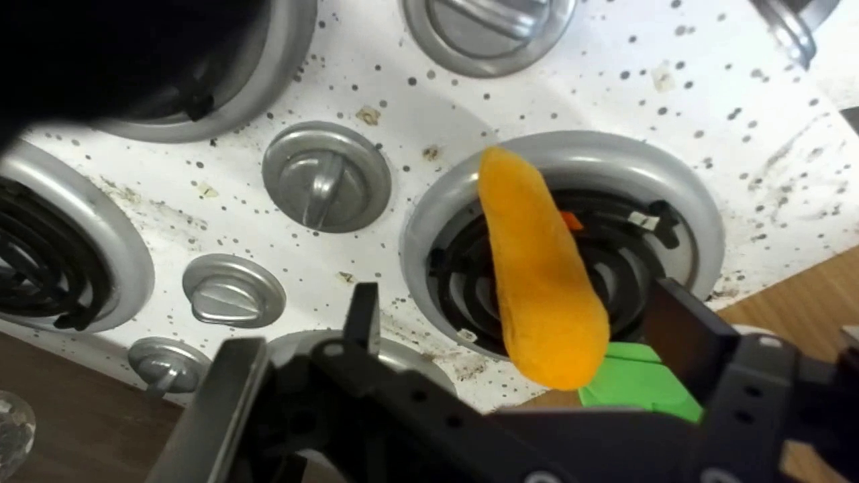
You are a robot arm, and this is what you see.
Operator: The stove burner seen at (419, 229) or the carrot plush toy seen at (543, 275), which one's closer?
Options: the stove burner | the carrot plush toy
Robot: the carrot plush toy
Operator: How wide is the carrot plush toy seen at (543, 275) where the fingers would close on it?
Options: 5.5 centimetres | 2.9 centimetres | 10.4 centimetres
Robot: 2.9 centimetres
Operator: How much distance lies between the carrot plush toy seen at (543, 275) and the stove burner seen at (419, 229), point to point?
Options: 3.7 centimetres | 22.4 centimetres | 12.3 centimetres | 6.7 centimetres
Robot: 6.7 centimetres
